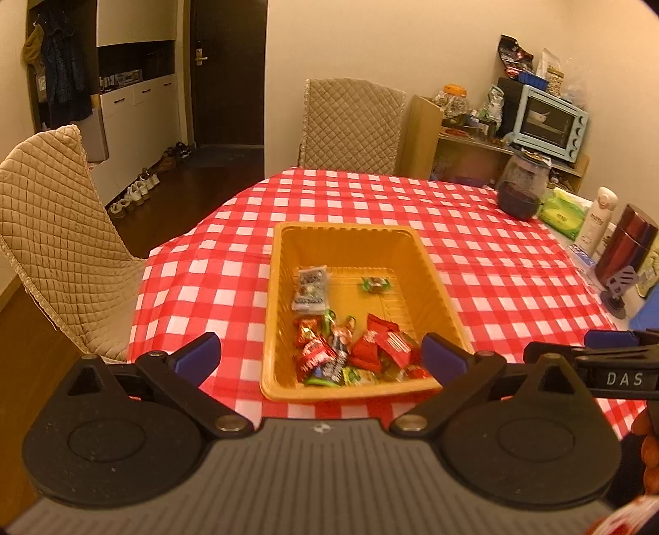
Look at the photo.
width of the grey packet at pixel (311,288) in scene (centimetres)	4
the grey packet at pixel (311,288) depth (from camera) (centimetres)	40
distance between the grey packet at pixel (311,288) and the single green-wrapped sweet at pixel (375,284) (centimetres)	10
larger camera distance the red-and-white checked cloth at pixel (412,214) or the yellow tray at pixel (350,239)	red-and-white checked cloth
